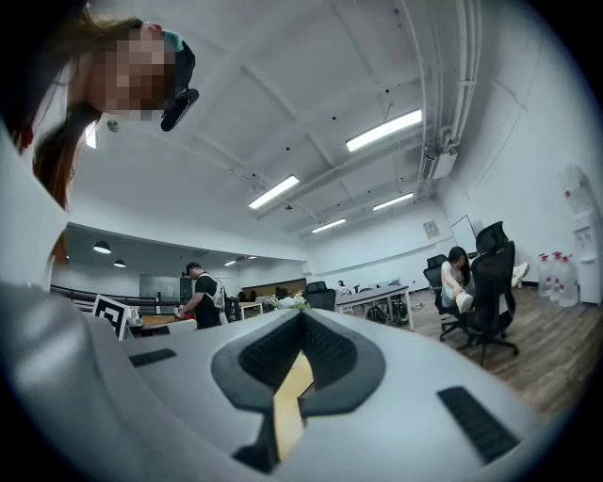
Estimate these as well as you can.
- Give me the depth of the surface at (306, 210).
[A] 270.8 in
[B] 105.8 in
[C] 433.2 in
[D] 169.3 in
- D
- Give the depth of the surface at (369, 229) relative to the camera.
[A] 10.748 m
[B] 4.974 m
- B
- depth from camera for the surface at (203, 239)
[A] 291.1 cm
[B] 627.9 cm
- A
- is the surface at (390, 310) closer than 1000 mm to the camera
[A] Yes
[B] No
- B
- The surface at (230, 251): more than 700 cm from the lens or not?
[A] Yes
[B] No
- B
